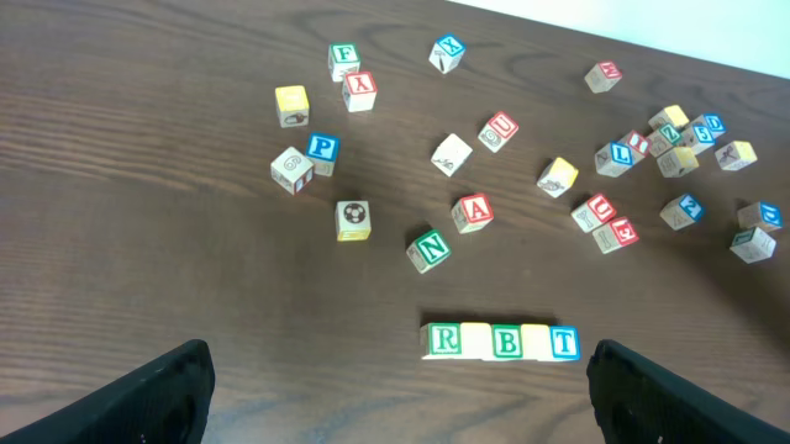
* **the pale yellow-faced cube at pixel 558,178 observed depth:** 46.3 centimeters
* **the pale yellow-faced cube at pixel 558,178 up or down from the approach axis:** down
